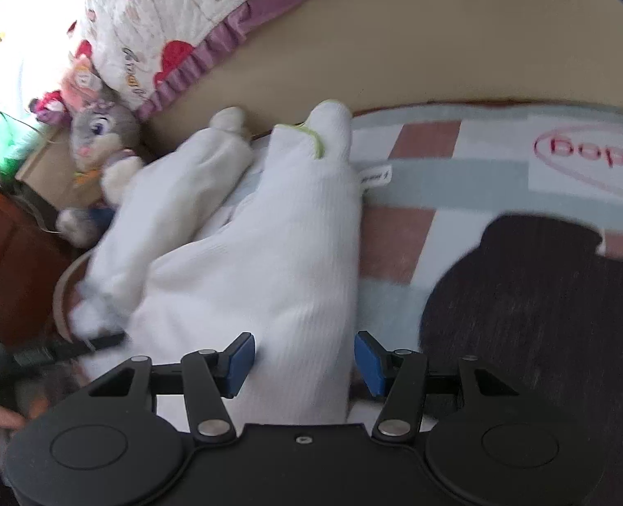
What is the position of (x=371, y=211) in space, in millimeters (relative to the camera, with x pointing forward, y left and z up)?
(261, -52, 36)

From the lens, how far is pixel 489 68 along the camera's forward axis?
23.2 centimetres

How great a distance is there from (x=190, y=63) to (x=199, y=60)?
0.022 metres

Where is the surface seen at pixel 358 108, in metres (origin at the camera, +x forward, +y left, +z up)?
(0.382, -0.065, 0.196)

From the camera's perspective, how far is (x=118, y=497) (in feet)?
0.096

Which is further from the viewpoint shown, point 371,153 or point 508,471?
point 371,153

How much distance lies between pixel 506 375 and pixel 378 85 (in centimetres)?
35.6

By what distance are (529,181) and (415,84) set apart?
0.186m

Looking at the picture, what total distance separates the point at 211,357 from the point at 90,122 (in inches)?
31.28

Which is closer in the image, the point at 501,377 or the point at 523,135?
the point at 501,377

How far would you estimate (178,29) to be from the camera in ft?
1.155

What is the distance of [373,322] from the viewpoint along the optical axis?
197mm

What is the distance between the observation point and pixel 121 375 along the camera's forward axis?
0.237 ft

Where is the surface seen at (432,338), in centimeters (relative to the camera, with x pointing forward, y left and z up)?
(16.8, -7.2, -5.0)

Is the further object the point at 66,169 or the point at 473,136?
the point at 66,169

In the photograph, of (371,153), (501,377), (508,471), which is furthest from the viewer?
(371,153)

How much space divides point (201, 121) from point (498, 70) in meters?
0.548

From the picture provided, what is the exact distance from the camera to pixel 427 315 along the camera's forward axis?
0.178 m

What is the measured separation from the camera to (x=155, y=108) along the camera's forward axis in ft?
1.917

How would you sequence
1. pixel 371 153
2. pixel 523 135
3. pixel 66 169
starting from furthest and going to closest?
1. pixel 66 169
2. pixel 371 153
3. pixel 523 135

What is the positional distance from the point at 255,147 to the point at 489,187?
0.396m

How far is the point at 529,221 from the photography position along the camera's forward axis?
17.2 cm

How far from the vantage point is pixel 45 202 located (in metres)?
0.631
